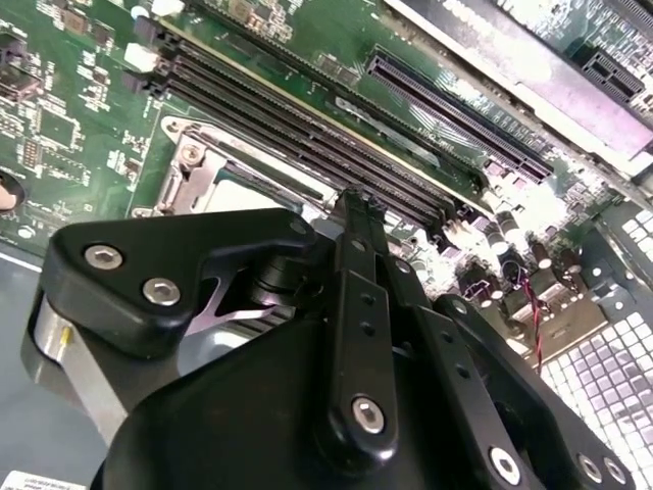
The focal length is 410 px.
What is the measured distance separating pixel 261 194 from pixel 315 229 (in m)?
0.07

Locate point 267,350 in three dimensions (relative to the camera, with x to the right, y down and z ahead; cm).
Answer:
(-1.0, 2.0, 7.5)

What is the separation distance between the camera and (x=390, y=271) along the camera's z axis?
0.387 feet

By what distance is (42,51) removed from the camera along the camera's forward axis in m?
0.16

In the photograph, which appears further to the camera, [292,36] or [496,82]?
[292,36]

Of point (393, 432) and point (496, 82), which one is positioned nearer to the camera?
point (393, 432)

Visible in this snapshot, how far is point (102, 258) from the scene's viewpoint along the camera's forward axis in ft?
0.24

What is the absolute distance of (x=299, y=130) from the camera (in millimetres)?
169

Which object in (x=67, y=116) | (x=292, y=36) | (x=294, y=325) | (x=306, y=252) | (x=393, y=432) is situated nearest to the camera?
(x=393, y=432)

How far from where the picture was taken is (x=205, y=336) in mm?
253

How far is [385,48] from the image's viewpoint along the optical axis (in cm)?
15.0

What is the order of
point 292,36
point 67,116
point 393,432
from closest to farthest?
point 393,432 → point 292,36 → point 67,116

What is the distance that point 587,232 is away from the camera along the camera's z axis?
0.20 meters

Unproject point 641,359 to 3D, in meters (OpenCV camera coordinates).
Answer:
(0.132, 0.049, 0.167)

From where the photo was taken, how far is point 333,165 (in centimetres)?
17.9

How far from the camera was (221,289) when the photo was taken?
0.10m

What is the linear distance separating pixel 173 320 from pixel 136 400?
0.01 metres

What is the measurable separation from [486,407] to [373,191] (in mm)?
123

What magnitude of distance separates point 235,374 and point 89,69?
0.15 meters

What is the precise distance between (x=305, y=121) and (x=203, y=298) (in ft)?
0.32

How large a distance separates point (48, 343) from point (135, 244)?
0.02 meters

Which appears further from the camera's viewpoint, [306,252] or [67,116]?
[67,116]

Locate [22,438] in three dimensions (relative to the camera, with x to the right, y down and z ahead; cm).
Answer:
(-13.1, 8.5, 17.4)
